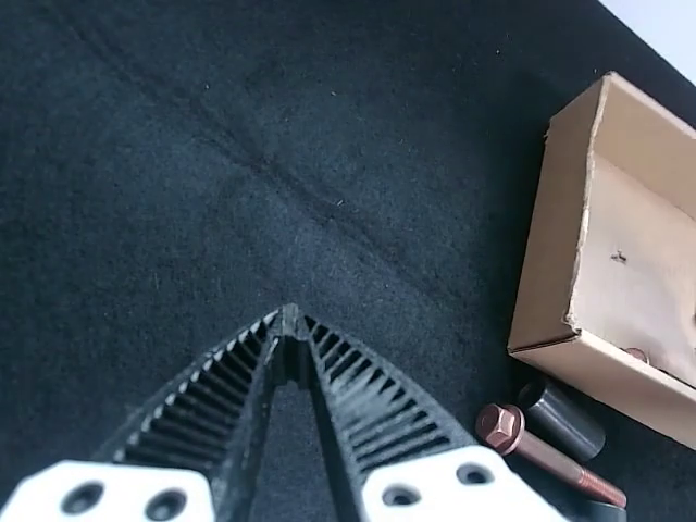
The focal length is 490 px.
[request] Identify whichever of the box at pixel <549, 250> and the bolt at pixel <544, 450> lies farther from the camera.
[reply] The box
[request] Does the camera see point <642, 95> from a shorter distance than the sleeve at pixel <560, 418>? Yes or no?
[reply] No
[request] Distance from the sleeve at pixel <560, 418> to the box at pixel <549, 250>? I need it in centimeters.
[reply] 7.1 centimeters
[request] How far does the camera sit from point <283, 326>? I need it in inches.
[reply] 4.6 inches
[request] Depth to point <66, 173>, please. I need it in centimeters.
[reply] 17.2 centimeters
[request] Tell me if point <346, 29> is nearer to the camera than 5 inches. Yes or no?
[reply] No
